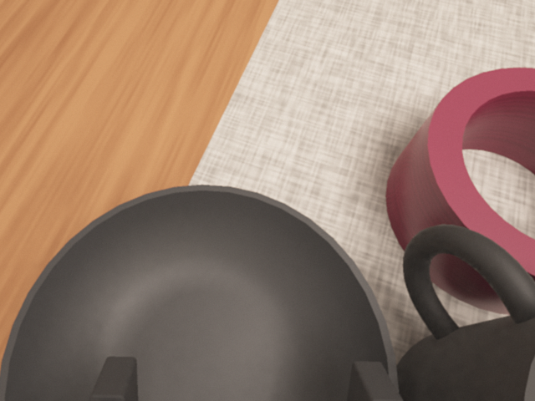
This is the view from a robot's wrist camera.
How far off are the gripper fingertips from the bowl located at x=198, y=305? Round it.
0.05 m.
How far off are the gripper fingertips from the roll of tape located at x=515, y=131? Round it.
0.18 m.
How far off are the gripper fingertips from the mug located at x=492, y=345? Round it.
0.08 m.
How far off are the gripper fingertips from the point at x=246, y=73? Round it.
0.18 m.
